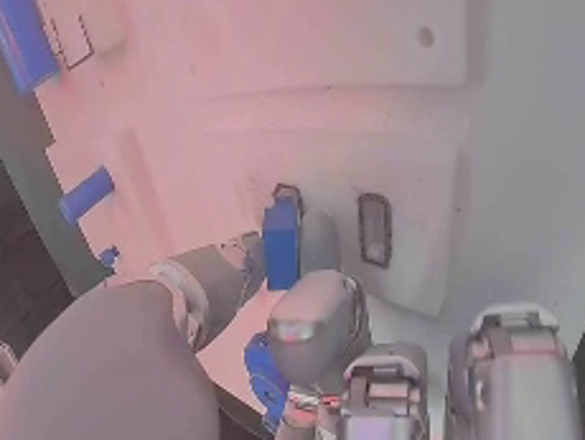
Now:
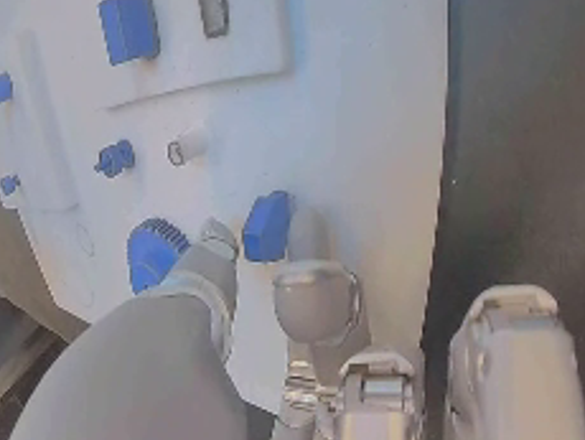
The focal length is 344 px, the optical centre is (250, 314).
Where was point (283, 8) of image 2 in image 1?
[446, 276]
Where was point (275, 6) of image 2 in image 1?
[441, 278]
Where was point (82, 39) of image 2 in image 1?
[204, 177]
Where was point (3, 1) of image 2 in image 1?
[90, 86]
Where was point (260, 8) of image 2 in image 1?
[425, 273]
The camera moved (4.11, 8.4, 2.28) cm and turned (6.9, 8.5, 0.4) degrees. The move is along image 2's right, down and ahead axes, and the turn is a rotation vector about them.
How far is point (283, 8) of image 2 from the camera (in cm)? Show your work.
Match in image 1: (446, 276)
Lens distortion: too large to triangulate
Depth by eye ≈ 9.7 cm
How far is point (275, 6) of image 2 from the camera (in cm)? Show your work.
Match in image 1: (441, 278)
Lens distortion: too large to triangulate
Depth by eye ≈ 9.6 cm
